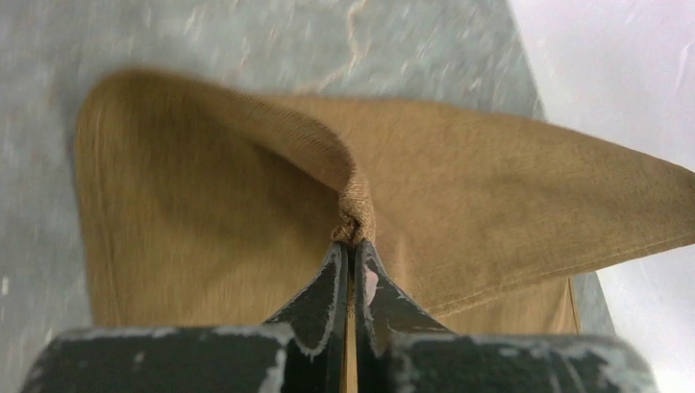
For this image, determine the depth of pixel (528,315).

Close to 41.0 cm.

Find the real distance, not the image one, between pixel (528,315) and pixel (410,313).

They're about 37.9 cm apart.

How far is pixel (58,80) from me, looking through this camera?

Close to 18.9 cm.

